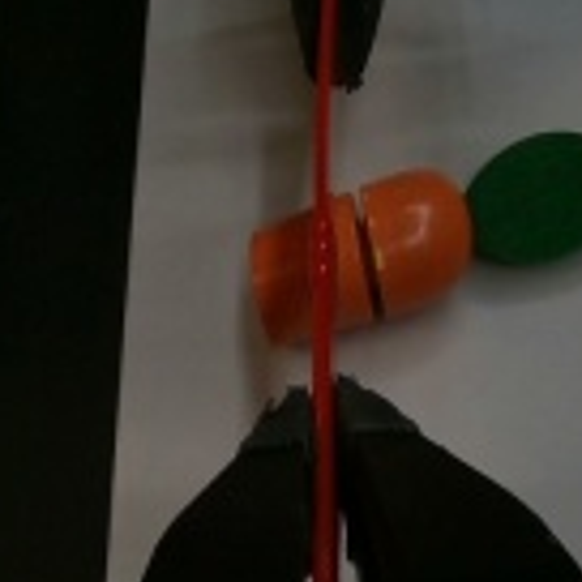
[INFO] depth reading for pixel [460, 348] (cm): 25.1
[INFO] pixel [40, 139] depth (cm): 33.1
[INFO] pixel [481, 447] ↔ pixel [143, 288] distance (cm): 14.7
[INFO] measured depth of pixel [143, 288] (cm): 28.8
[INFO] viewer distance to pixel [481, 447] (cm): 23.7
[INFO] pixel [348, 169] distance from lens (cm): 28.5
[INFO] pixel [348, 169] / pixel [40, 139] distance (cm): 15.5
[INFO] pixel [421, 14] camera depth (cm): 30.3
